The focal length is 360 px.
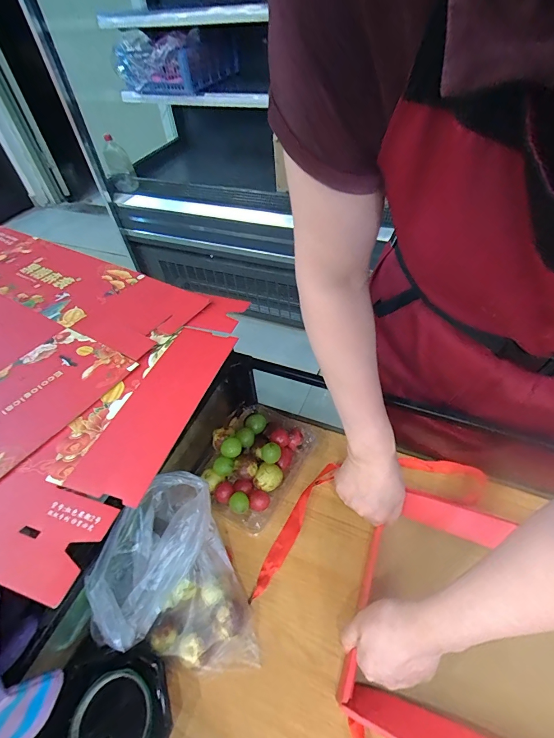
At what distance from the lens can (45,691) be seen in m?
0.330

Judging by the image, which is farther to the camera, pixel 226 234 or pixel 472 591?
pixel 226 234

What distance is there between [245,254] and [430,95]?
148.3 centimetres

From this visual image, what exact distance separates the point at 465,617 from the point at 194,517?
0.919 feet

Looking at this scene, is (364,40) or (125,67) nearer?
(364,40)

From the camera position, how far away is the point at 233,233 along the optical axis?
4.956 ft

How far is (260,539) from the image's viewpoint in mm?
512

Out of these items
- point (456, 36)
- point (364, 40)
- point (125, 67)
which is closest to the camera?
point (456, 36)

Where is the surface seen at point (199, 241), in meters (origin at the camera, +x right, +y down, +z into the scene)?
(-0.354, -0.584, 1.651)

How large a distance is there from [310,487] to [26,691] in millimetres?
375

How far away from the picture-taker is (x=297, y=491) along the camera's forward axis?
0.557 m

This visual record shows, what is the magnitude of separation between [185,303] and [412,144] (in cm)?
36.8

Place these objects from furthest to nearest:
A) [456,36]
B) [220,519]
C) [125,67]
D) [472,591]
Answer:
[125,67] > [220,519] > [472,591] > [456,36]

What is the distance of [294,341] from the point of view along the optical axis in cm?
184.6

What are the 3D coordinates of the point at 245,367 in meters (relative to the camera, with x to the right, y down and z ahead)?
(-0.051, -0.002, 0.580)

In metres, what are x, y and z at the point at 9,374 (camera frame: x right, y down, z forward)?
(-0.324, 0.006, 0.437)

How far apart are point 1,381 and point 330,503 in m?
0.459

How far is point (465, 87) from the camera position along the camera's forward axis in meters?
0.149

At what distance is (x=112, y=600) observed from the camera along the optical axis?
379 millimetres

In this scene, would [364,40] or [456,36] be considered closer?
[456,36]

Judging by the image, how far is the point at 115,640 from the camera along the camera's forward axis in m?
0.391

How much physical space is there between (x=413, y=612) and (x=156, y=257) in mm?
1797

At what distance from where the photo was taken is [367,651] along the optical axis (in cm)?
36.3
